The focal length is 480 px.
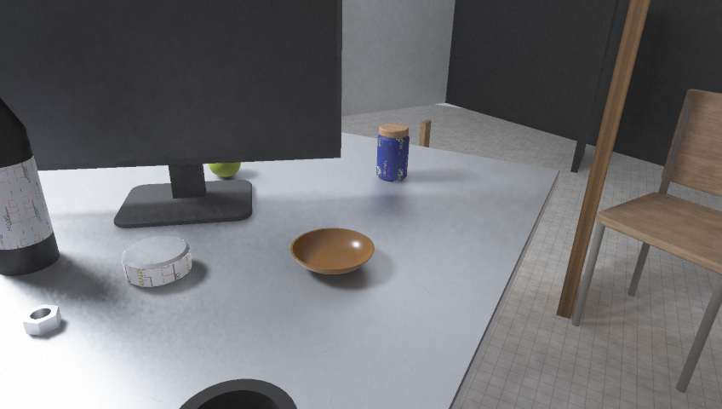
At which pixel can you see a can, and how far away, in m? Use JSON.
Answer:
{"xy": [157, 262], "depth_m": 0.612}

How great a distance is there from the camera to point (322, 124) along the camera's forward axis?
84.5 centimetres

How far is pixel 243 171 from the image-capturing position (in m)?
1.015

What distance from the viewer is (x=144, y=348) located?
517mm

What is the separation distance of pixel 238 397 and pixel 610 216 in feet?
5.050

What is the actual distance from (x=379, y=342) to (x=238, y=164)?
564 millimetres

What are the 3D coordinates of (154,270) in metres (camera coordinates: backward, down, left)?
(-0.607, 0.084, 0.262)

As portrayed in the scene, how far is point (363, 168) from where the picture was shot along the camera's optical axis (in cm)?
105.3

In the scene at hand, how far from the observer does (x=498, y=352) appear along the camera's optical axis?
166.6 cm

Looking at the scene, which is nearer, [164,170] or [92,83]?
[92,83]

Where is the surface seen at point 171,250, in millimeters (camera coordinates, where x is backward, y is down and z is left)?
(-638, 62, 252)

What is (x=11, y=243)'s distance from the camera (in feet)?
2.030

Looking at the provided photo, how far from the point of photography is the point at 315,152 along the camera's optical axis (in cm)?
86.4

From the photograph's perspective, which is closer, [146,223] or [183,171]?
[146,223]

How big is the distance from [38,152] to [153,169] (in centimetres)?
25.9

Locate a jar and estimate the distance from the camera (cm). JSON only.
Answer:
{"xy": [392, 152], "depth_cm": 95.1}

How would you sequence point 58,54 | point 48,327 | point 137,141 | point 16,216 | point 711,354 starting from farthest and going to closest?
point 711,354 > point 137,141 > point 58,54 > point 16,216 > point 48,327

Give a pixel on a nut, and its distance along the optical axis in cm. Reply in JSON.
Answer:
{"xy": [42, 319], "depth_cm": 53.0}

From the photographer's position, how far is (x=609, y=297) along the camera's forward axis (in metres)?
1.984

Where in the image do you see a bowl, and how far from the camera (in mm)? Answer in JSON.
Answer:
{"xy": [332, 250], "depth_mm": 711}

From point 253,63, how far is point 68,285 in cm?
42.3
